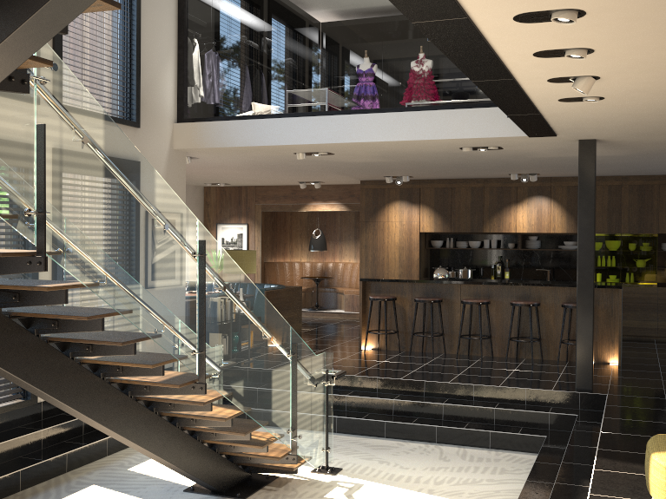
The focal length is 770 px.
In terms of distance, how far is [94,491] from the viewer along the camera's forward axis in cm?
654

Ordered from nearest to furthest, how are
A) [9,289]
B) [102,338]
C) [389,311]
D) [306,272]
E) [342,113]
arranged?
[9,289] → [102,338] → [342,113] → [389,311] → [306,272]

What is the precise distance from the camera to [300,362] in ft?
21.8

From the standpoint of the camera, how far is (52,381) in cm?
459

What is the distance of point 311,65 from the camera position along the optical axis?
32.7m

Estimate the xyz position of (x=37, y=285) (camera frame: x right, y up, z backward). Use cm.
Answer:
(-150, -18, -395)

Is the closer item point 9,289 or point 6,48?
point 6,48

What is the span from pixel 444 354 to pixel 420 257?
3554mm

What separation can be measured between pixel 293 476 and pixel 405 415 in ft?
6.37

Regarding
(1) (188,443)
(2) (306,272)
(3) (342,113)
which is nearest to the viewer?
(1) (188,443)

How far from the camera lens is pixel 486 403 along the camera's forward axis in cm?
834

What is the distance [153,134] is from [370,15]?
25.9 meters

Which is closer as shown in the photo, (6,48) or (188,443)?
(6,48)

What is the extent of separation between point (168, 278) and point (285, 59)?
29.4 metres

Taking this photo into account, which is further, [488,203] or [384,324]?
[488,203]

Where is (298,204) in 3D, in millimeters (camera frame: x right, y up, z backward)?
(-706, 921, -15730)

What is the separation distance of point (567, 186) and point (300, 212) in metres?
6.13

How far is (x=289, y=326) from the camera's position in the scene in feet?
21.1

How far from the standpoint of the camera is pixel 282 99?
31652 millimetres

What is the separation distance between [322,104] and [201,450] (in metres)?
22.4

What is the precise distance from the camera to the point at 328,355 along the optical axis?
23.5 feet

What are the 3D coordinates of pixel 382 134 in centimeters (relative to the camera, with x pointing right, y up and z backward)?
(55, 129, -857)

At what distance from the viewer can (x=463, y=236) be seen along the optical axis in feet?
47.2
